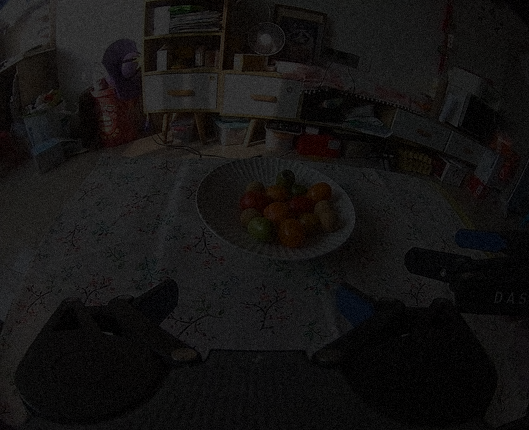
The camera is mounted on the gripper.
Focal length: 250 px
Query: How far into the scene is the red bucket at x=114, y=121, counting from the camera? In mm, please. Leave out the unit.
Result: 1070
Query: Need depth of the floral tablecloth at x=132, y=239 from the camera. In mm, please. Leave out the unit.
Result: 289
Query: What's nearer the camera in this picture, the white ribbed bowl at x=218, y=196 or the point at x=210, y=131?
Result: white ribbed bowl at x=218, y=196
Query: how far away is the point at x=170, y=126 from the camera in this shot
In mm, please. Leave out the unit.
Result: 1151
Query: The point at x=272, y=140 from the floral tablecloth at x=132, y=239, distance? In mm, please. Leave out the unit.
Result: 1072
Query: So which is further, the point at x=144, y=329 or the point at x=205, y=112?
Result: point at x=205, y=112
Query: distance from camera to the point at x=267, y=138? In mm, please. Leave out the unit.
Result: 1241
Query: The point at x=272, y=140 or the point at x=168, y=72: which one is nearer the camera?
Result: point at x=168, y=72
